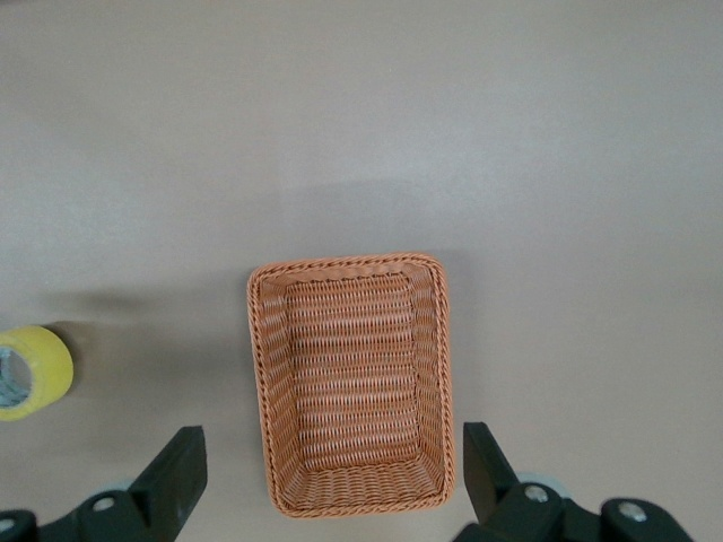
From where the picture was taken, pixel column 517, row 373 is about 60.8 centimeters away.
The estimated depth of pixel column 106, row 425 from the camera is 61.6 centimeters.
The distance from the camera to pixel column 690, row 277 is 59.0 centimeters.
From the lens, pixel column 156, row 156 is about 57.3 centimeters away.
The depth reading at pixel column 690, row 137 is 56.7 centimeters.
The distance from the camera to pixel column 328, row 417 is 60.8 centimeters.
